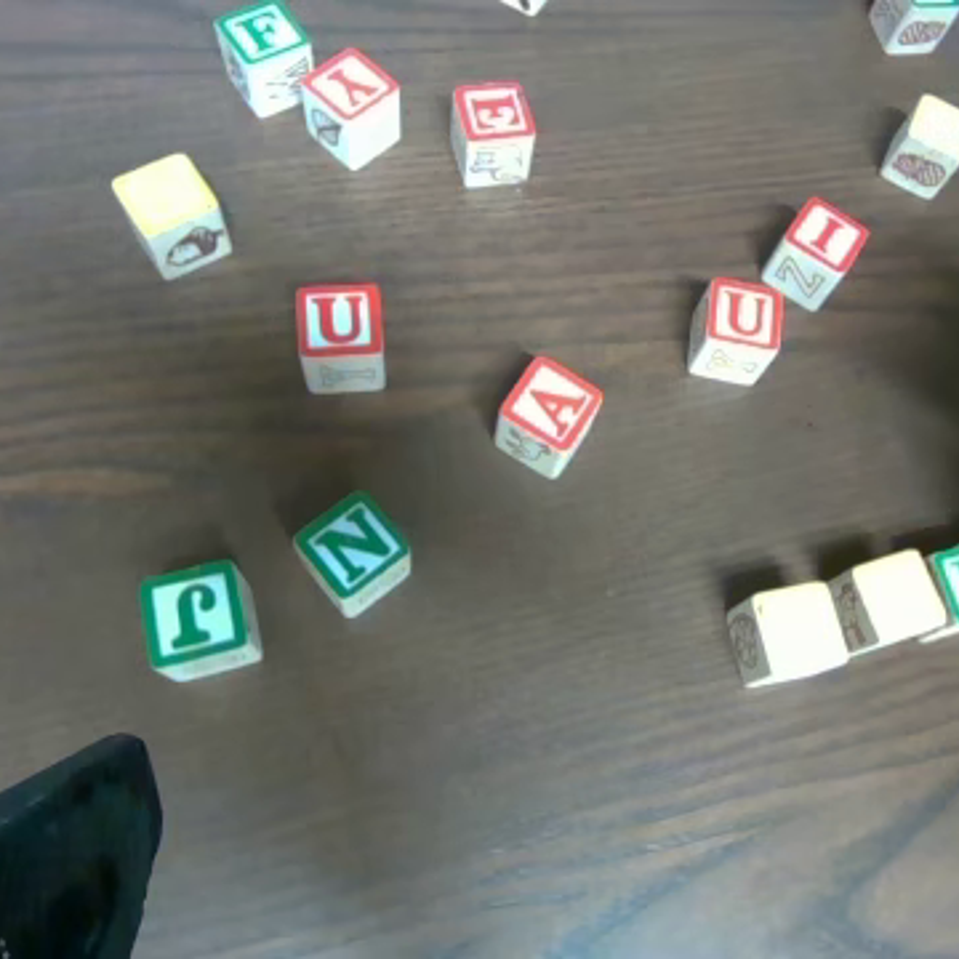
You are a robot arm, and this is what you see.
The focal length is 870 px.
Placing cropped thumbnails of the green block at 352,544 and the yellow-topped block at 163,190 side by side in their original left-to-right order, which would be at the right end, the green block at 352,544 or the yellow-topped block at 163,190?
the green block
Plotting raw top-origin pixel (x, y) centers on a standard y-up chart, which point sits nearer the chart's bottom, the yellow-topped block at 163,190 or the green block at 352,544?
the yellow-topped block
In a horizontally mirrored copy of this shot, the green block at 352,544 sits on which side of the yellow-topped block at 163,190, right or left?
left
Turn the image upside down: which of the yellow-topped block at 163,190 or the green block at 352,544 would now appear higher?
the green block
